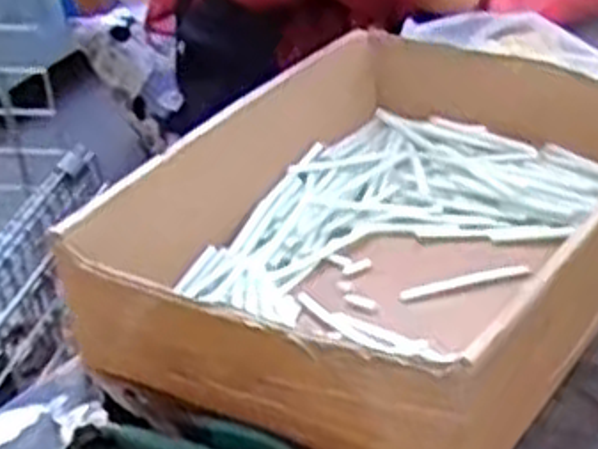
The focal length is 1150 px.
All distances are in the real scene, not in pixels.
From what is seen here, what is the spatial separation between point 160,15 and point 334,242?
586mm

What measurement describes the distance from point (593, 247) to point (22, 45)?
2.958 ft

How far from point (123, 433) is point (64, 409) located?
45mm

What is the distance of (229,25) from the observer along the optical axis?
47.77 inches

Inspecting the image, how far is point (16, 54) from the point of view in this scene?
132.6 centimetres

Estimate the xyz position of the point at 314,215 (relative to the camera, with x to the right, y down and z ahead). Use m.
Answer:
(0.010, -0.006, 0.733)

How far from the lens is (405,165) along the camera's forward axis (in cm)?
77.1

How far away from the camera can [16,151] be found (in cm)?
139.1

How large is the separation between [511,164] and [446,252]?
0.085 metres

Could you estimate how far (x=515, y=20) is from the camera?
2.649 ft

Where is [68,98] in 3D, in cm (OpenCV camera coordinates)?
(-26.9, -14.7, 137.9)

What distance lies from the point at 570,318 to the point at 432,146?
22.2cm

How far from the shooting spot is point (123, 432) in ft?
1.901

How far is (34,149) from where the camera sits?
136.8cm

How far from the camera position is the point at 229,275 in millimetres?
665

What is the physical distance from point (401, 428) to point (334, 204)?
0.814ft

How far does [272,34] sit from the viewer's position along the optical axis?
120.6cm

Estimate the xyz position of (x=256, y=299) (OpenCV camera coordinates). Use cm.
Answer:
(-2.4, 4.2, 65.7)
